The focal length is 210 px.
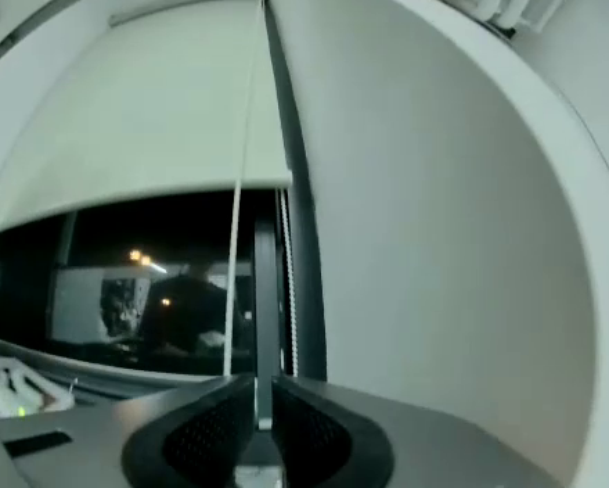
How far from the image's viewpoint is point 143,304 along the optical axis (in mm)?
237

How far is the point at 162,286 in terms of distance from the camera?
0.251m

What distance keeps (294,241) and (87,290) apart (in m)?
0.344

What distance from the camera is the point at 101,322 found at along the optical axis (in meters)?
0.211

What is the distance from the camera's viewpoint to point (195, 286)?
10.32 inches

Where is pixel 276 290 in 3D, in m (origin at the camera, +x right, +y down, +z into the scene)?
(-0.037, 0.062, 0.272)

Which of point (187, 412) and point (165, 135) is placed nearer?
point (187, 412)

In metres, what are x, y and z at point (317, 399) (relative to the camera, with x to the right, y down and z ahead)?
(0.007, 0.057, 0.067)

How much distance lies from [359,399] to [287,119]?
1.303 ft

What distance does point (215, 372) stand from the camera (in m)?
0.229

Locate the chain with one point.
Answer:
[233, 258]

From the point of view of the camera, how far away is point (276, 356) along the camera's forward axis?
0.242 m

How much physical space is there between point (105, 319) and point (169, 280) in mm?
129

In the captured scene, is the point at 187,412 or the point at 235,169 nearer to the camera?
the point at 187,412

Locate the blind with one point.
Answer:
[144,104]

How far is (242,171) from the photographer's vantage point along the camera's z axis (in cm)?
28.2

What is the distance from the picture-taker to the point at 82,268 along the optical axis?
226mm

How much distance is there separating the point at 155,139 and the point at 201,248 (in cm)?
21.1
